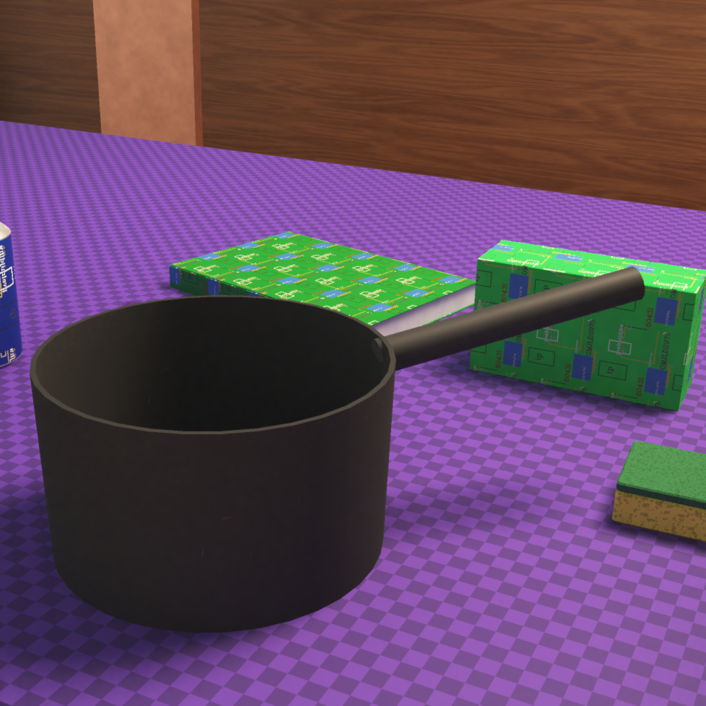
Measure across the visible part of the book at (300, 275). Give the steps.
Real size ≈ 26.7 cm
Edge pixels: (204, 255), (461, 310)
Size in the image = √((461 − 204)² + (310 − 255)²) = 263 px
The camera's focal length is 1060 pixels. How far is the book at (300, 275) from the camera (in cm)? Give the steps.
Distance = focal length × real size ÷ size in the image = 1060 × 26.7 ÷ 263 = 107.6 cm
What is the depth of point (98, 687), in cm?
50.5
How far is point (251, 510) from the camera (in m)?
0.520
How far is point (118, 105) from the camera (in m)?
2.905
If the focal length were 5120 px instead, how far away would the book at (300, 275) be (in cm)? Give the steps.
Distance = focal length × real size ÷ size in the image = 5120 × 26.7 ÷ 263 = 519.8 cm
